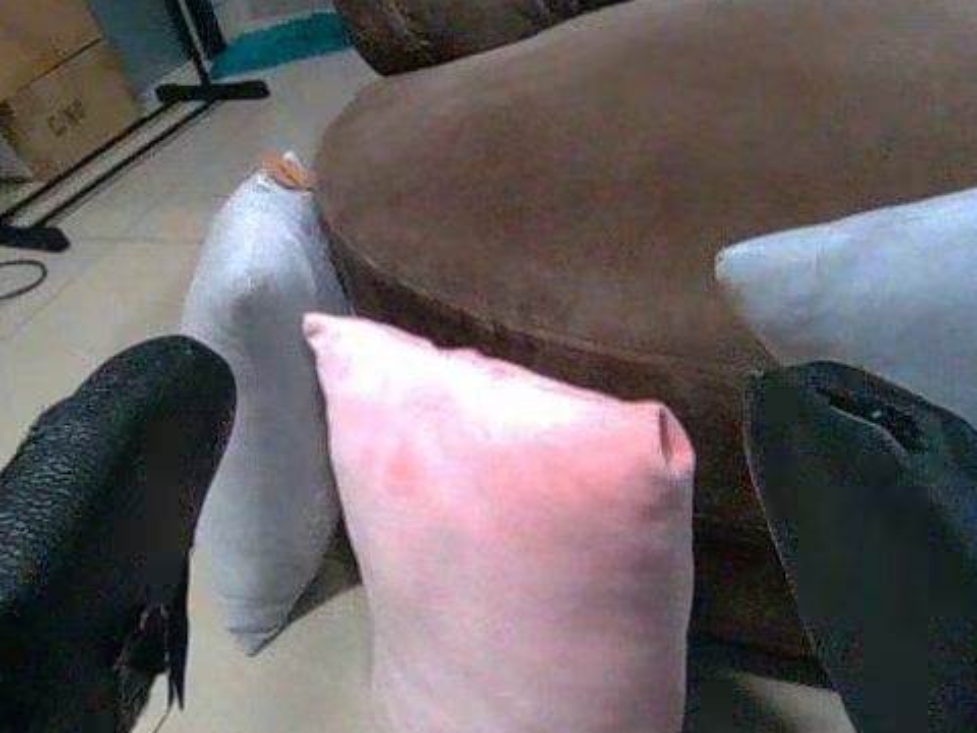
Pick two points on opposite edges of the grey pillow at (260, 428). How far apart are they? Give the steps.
Actual size ≈ 45.0 cm
Opposite edges: (252, 654), (270, 178)
Apparent size = √((270 - 252)² + (654 - 178)²) = 476 px
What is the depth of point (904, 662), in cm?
7.1
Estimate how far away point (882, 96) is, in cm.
50.0
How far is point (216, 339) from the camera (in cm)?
62.3
